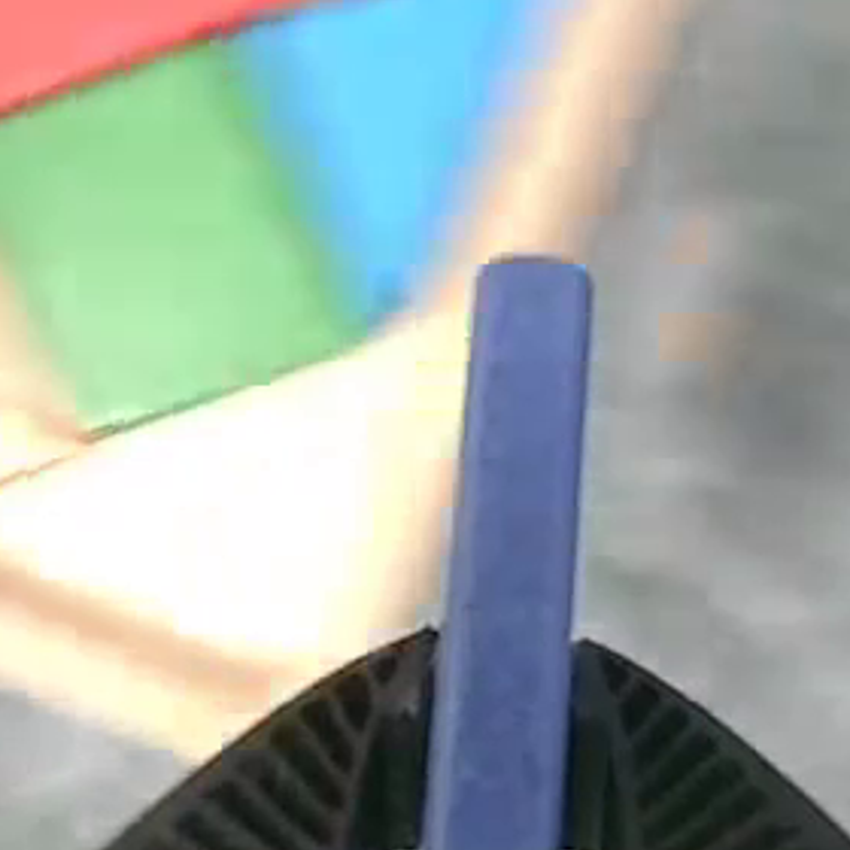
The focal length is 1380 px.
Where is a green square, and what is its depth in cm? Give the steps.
Position in the image: (132, 201)
Edge pixels: (86, 87), (217, 391)
Span in pixels = √((217 - 86)² + (391 - 87)²) = 331 px
True span ≈ 3.6 cm
Distance = focal length · true span / span in pixels = 1380 · 3.6 / 331 = 15.0 cm
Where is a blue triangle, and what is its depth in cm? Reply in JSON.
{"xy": [384, 80], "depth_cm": 14.7}
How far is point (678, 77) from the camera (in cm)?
14.5
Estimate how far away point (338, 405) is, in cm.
16.1
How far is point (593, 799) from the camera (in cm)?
11.2
